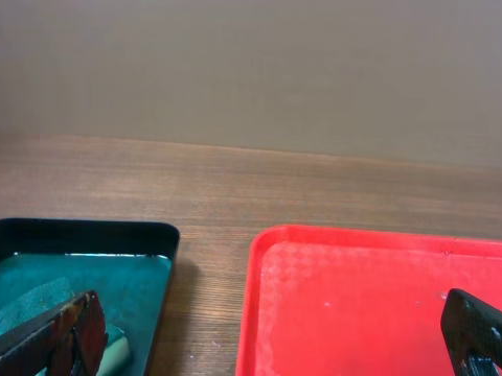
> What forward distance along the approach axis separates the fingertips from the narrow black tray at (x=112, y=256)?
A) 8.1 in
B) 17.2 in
A
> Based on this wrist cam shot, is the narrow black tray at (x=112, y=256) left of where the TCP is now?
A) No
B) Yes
B
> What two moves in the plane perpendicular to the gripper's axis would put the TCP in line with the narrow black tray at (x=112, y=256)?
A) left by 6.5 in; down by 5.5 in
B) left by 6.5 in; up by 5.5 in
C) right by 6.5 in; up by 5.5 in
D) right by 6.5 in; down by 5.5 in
A
